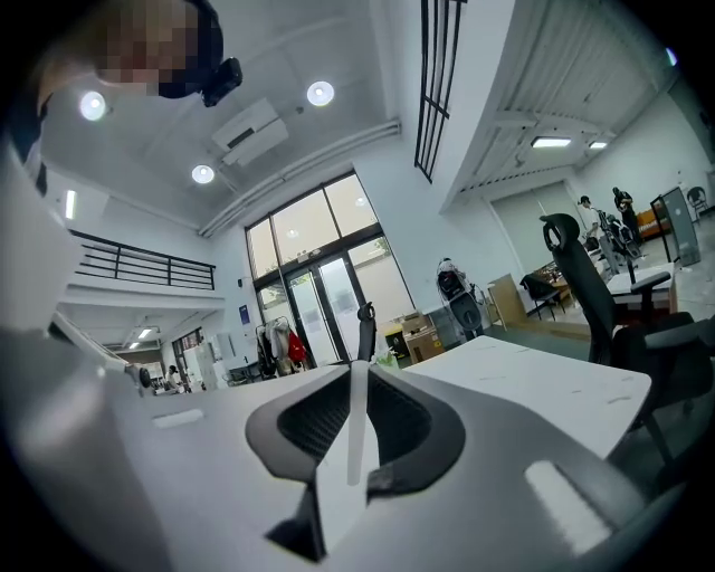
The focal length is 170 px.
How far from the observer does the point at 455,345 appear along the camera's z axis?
7.898 ft

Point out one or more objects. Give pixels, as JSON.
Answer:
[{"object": "straw", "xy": [358, 423]}]

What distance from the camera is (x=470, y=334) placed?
1993mm

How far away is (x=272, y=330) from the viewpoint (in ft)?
10.335

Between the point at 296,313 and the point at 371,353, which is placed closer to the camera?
the point at 371,353

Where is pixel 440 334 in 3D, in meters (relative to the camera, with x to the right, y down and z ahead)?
(1.329, 0.823, 2.556)

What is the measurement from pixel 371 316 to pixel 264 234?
417.3 cm

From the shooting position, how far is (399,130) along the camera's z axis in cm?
307.8

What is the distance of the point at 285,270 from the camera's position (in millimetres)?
3800

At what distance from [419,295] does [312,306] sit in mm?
2262

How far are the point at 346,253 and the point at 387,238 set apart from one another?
940 mm

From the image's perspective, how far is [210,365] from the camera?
3.249 m

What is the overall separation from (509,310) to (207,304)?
22.279 ft

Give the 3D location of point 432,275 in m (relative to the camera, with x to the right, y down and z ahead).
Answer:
(1.338, -0.167, 2.939)

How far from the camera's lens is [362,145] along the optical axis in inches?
133.46

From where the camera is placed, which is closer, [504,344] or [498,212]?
[504,344]

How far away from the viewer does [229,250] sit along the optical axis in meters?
4.025

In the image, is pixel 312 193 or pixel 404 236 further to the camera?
pixel 312 193
